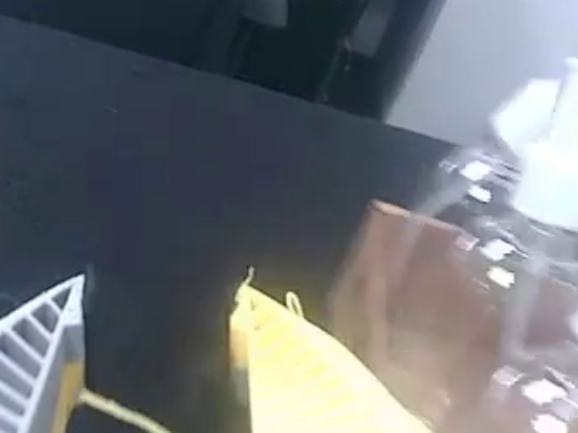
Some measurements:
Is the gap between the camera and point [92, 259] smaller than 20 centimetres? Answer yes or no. No
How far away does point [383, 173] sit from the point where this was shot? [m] It's 0.466 metres away.
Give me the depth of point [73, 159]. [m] Approximately 0.381 metres.
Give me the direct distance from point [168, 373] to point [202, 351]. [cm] My estimate is 1.9 centimetres.
